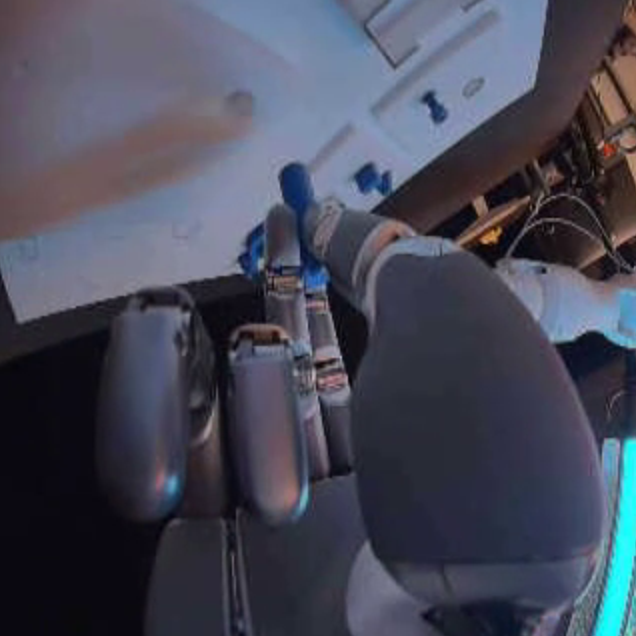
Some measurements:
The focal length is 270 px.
The range from the camera to the spot at (493, 151) is 34 cm.
Seen from the camera, the spot at (541, 271) lies at a depth of 30 cm.
Going straight from the spot at (493, 151) to the spot at (225, 225) covers 41 cm.
From the lens, the spot at (241, 167) is about 18 cm away.
Straight-line distance, the spot at (241, 167) to the spot at (213, 143): 3 cm.
In camera coordinates, the spot at (213, 143) has a depth of 15 cm.
A straight line from the spot at (403, 39) to the spot at (541, 271) would be 35 cm long.
